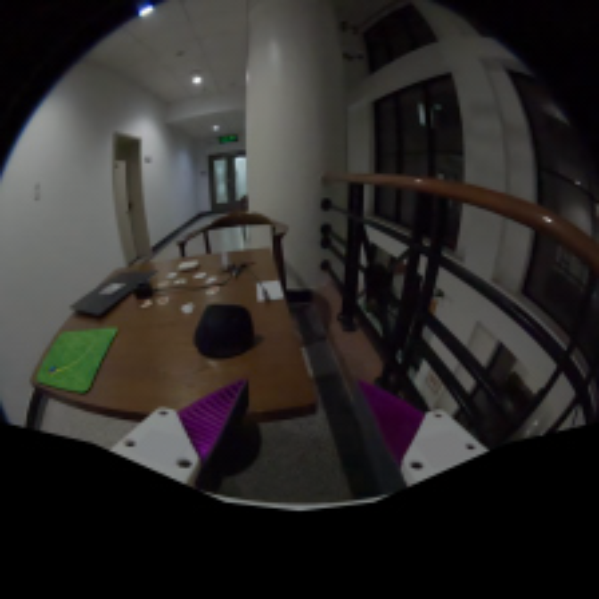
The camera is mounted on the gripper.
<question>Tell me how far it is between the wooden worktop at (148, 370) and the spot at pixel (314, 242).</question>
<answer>Roughly 1.52 m</answer>
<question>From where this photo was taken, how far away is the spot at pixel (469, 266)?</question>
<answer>Roughly 2.74 m</answer>
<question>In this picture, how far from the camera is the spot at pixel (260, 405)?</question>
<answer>Roughly 0.28 m</answer>
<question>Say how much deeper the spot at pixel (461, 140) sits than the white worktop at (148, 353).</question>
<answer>This photo doesn't show any white worktop.</answer>
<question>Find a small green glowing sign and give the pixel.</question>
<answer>(228, 137)</answer>
